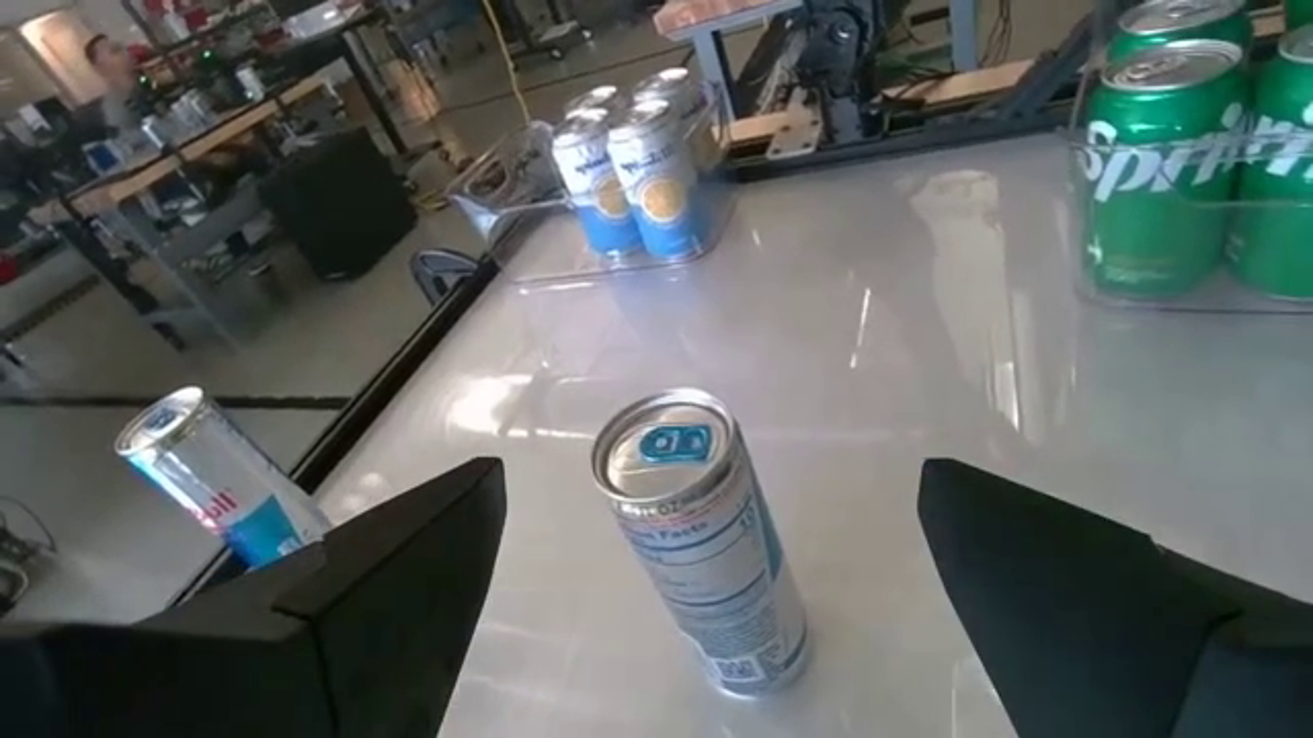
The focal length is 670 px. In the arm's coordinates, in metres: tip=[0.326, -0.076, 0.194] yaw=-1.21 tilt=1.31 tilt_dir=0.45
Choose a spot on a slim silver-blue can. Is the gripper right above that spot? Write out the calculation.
Slim silver-blue can: at (698, 538)
Going straight down, the gripper lands: below the picture
Offset right in the picture ≈ -0.027 m
Offset up in the picture ≈ 0.068 m
Picture right, in the arm's axes = (cos(yaw), sin(yaw)) = (cos(-1.21), sin(-1.21)) = (0.353, -0.936)
Picture up, in the arm's axes = (-sin(yaw), cos(yaw)) = (0.936, 0.353)
Move = offset right × picture right + offset up × picture up = -0.027 × (0.353, -0.936) + 0.068 × (0.936, 0.353) = (0.054, 0.049) m
Goal = tip + move = (0.326, -0.076) + (0.054, 0.049) = (0.380, -0.027) m
Length of the move = √(0.054² + 0.049²) = 0.073 m
Lined up (within 0.02 m)? 0.073 ≥ 0.02, so no
